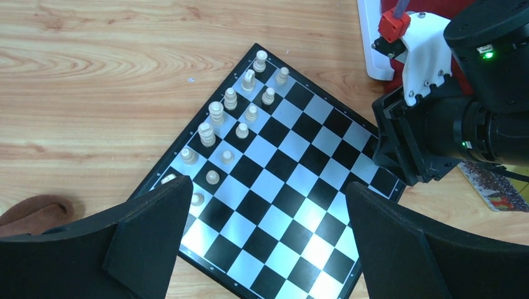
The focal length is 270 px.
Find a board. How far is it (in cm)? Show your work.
Location: (269, 238)
Opposite edges: (215, 280), (341, 103)
Span in pixels = √((341 − 215)² + (280 − 103)²) = 217 px
Actual span ≈ 27.6 cm
Distance = focal length × actual span ÷ span in pixels = 270 × 27.6 ÷ 217 = 34.3 cm
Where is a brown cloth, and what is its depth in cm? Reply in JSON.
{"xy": [43, 212], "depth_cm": 27.5}
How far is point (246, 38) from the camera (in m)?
0.39
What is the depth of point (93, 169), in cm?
32.2
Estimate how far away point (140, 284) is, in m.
0.09
